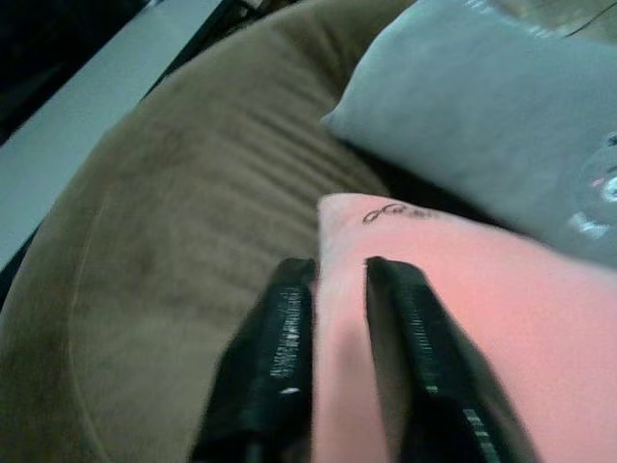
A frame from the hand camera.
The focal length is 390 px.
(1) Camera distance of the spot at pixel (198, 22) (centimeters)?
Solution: About 75.2 centimeters
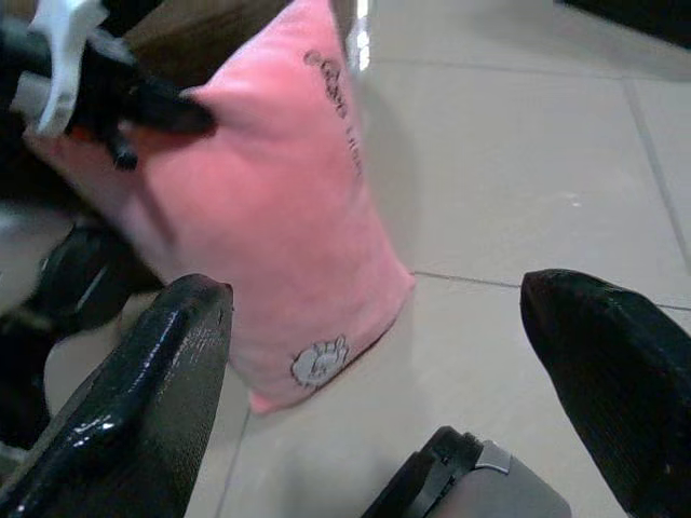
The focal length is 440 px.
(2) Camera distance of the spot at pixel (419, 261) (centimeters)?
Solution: About 64.4 centimeters
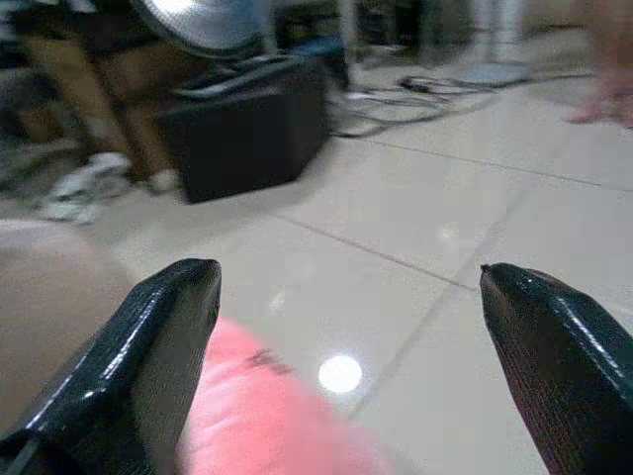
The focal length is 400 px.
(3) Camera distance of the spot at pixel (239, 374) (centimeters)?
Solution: About 32.6 centimeters
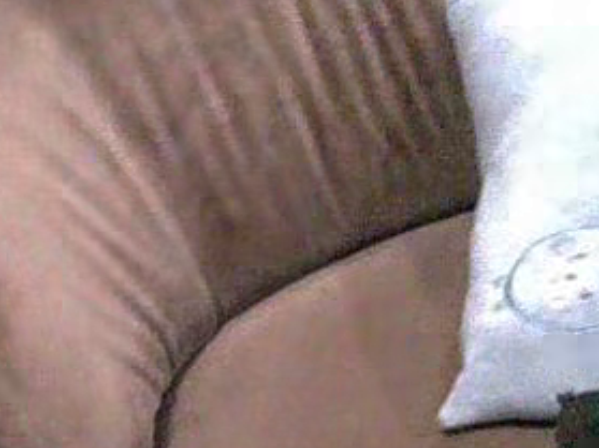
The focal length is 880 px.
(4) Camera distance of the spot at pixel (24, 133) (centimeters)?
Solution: About 62.5 centimeters
